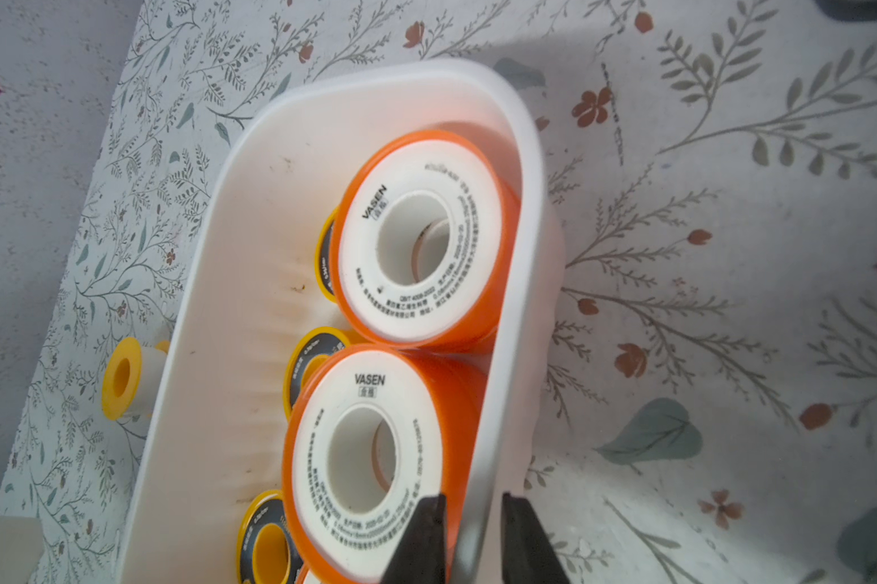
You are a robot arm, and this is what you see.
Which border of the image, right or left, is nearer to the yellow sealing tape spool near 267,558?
left

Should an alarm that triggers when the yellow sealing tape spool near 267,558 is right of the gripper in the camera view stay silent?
yes

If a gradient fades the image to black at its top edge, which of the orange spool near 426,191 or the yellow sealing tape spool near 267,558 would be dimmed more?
the orange spool

